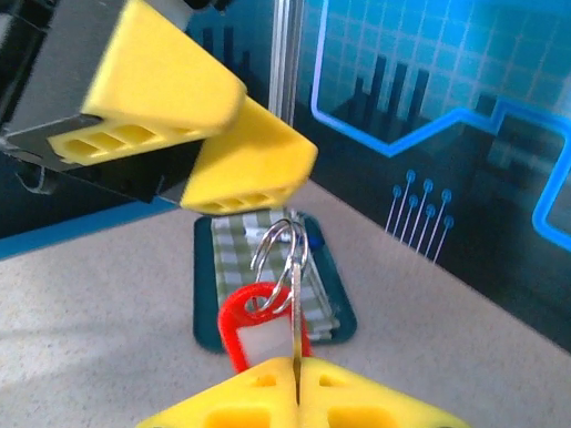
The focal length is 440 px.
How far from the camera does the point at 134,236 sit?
739 mm

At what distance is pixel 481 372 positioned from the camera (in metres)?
0.554

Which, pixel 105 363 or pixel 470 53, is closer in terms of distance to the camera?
pixel 105 363

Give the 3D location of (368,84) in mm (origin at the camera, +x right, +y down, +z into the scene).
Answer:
(145, -226, 758)

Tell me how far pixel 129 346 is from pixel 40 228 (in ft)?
1.106

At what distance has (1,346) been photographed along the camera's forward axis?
1.755 feet

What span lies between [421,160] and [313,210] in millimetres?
237

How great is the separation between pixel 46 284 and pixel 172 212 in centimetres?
24.8

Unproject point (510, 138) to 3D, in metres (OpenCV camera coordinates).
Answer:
(0.307, -0.104, 0.584)

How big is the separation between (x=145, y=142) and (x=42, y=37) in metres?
0.059

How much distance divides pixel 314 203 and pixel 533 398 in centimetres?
49.7

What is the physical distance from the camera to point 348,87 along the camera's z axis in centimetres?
79.4

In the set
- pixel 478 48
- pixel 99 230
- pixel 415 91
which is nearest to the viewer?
pixel 478 48

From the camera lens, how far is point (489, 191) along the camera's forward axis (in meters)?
0.628

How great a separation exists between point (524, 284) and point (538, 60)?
12.11 inches

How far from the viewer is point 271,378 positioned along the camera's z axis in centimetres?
8.1

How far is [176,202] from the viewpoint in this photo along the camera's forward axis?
18.8cm

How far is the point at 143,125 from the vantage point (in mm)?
117

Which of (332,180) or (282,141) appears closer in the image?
(282,141)

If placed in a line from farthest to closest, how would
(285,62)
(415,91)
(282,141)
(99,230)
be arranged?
(285,62)
(99,230)
(415,91)
(282,141)

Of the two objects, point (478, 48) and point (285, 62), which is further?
point (285, 62)

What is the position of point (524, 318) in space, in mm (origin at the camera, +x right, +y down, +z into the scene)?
(355, 155, 631)

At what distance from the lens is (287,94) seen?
914 millimetres
